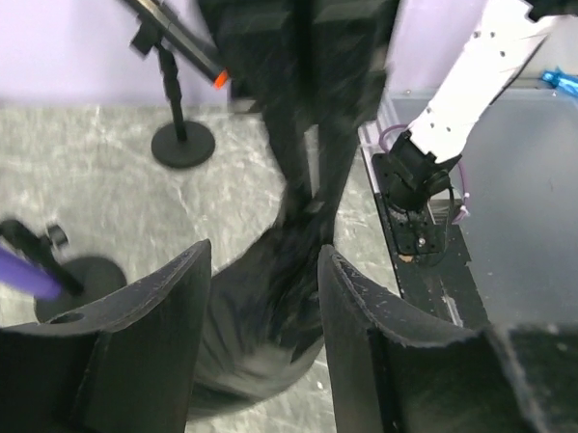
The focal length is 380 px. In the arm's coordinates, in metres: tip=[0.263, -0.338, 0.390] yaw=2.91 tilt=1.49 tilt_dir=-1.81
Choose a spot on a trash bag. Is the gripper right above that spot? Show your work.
Trash bag: pixel (262, 336)
Going straight down, the gripper lands at: (264, 290)
Error right in the image ~ 0.000 m
Error up in the image ~ -0.016 m
Image right, in the arm's axes = (cos(yaw), sin(yaw)) = (cos(2.91), sin(2.91)) = (-0.973, 0.230)
Image up, in the arm's axes = (-sin(yaw), cos(yaw)) = (-0.230, -0.973)
Move = error right * image right + error up * image up = 0.000 * (-0.973, 0.230) + (-0.016) * (-0.230, -0.973) = (0.004, 0.016) m
New position = tip + move = (0.263, -0.338) + (0.004, 0.016) = (0.267, -0.322) m
Distance to move = sqrt(0.004**2 + 0.016**2) = 0.016 m
Lined up (within 0.02 m)? 0.016 < 0.02, so yes
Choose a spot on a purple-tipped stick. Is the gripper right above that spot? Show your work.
Purple-tipped stick: pixel (1, 265)
Going straight down, the gripper lands at: (264, 290)
Error right in the image ~ -0.266 m
Error up in the image ~ 0.092 m
Image right, in the arm's axes = (cos(yaw), sin(yaw)) = (cos(2.91), sin(2.91)) = (-0.973, 0.230)
Image up, in the arm's axes = (-sin(yaw), cos(yaw)) = (-0.230, -0.973)
Move = error right * image right + error up * image up = -0.266 * (-0.973, 0.230) + 0.092 * (-0.230, -0.973) = (0.238, -0.151) m
New position = tip + move = (0.263, -0.338) + (0.238, -0.151) = (0.501, -0.489) m
Distance to move = sqrt(0.238**2 + (-0.151)**2) = 0.282 m
Lined up (within 0.02 m)? 0.282 >= 0.02, so no
